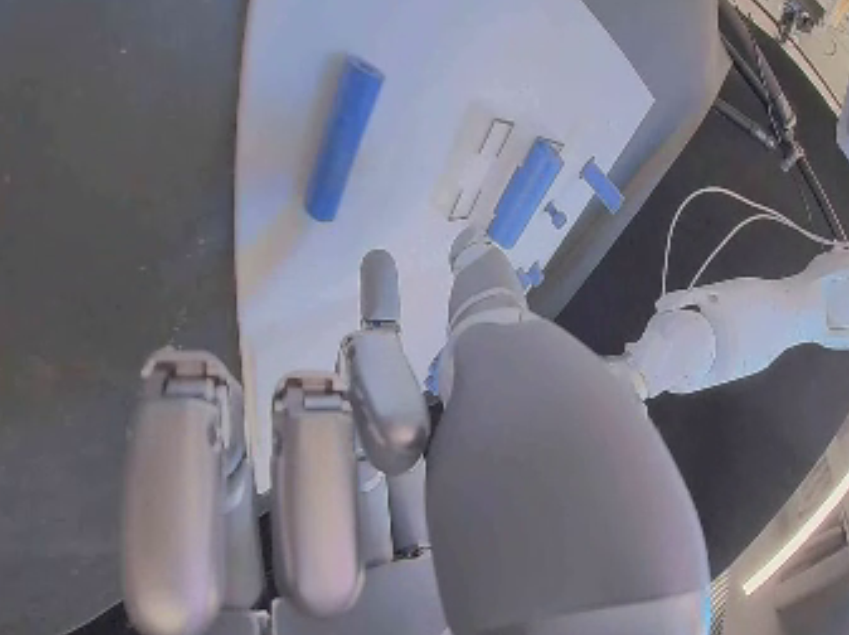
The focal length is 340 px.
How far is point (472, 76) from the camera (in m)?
0.138
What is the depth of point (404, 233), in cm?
19.2
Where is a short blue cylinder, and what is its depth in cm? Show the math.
Location: (358, 84)
Endpoints: (315, 216), (366, 63)
Size in pixels = sqrt((366 - 315)^2 + (216 - 63)^2) = 161 px
True size: about 4.9 cm
Distance from the camera = focal length * true size / size in pixels = 340 * 4.9 / 161 = 10.3 cm
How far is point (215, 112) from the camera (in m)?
0.083
